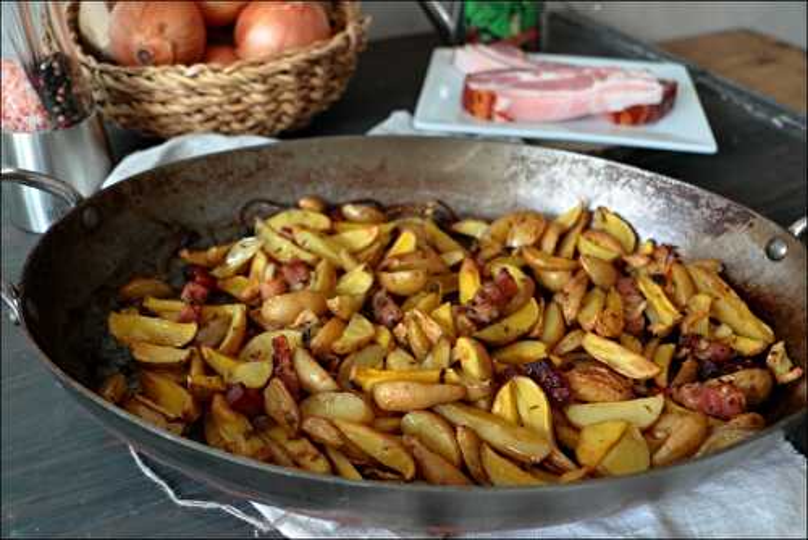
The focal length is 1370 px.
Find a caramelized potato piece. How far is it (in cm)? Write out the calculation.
Pixel: (498, 432)
Opposite edges: (435, 406), (547, 455)
Apparent size = √((547 - 435)² + (455 - 406)²) = 122 px
Real size ≈ 6.2 cm
Distance from the camera = focal length · real size / apparent size = 1370 · 6.2 / 122 = 69.6 cm
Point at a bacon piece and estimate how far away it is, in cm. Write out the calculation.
Pixel: (558, 92)
Opposite edges: (462, 96), (661, 88)
Apparent size = √((661 - 462)² + (96 - 88)²) = 199 px
Real size ≈ 14.5 cm
Distance from the camera = focal length · real size / apparent size = 1370 · 14.5 / 199 = 99.8 cm
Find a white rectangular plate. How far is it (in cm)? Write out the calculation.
Pixel: (582, 130)
Opposite edges: (420, 97), (708, 123)
Apparent size = √((708 - 420)² + (123 - 97)²) = 289 px
Real size ≈ 21.1 cm
Distance from the camera = focal length · real size / apparent size = 1370 · 21.1 / 289 = 100.0 cm
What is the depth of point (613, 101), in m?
0.991
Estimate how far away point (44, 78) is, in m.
0.915
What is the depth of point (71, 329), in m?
0.786
